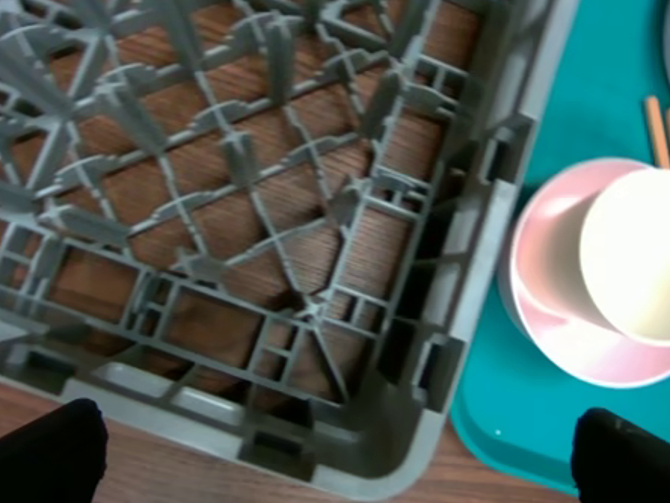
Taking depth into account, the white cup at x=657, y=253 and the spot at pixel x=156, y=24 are 0.29 m apart.
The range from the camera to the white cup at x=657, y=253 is 0.21 m.
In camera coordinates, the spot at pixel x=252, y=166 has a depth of 0.24 m.
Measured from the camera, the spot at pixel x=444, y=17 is 0.30 m away.
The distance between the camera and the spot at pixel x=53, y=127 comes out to 0.26 m.
